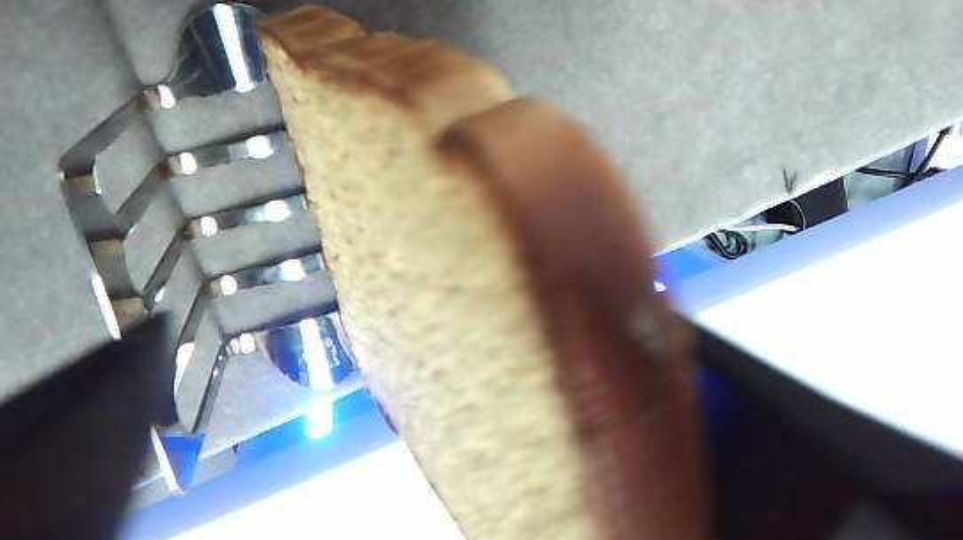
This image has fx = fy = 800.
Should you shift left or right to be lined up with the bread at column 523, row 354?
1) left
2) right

2) right

